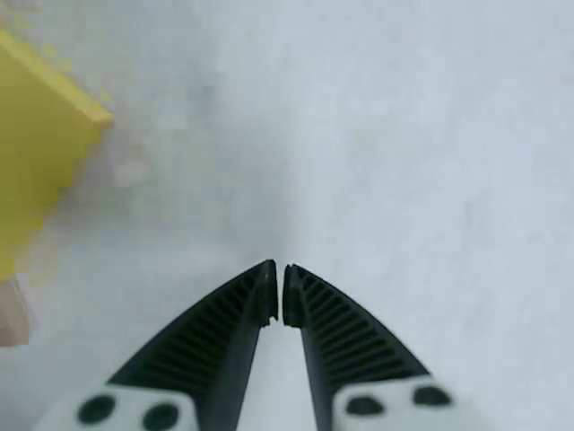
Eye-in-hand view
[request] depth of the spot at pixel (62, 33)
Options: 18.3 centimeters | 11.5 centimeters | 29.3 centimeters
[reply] 11.5 centimeters
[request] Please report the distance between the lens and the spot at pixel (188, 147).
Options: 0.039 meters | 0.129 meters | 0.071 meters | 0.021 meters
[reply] 0.129 meters
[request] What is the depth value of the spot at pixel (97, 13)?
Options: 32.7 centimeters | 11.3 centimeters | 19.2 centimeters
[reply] 11.3 centimeters
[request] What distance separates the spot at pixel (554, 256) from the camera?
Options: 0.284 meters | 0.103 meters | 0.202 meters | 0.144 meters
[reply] 0.144 meters
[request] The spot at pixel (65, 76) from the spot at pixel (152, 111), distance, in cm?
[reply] 2.6 centimeters
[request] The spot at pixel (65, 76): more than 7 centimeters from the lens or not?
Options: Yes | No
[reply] Yes
